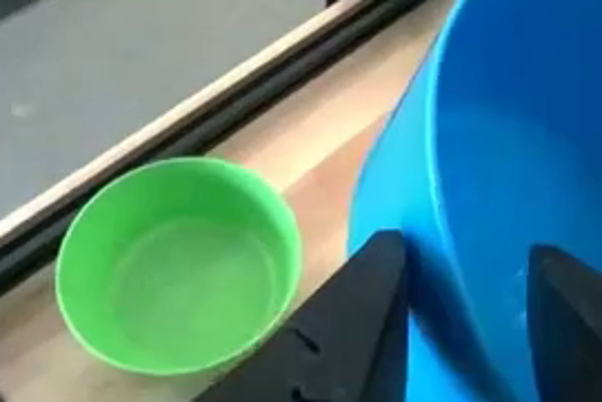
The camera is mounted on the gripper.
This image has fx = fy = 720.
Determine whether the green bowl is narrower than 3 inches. no
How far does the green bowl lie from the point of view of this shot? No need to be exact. around 16 inches
